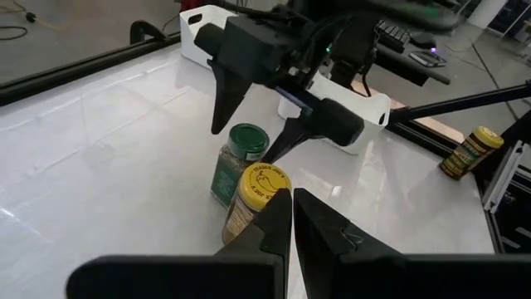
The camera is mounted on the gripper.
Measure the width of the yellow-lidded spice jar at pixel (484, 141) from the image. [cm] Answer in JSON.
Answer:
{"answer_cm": 4.4}
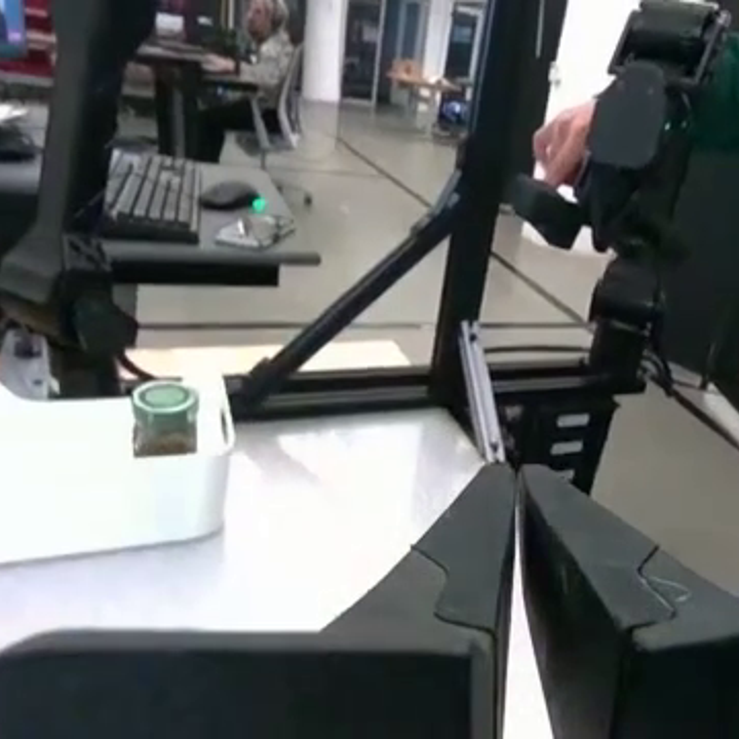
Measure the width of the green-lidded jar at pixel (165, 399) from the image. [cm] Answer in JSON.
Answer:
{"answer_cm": 4.0}
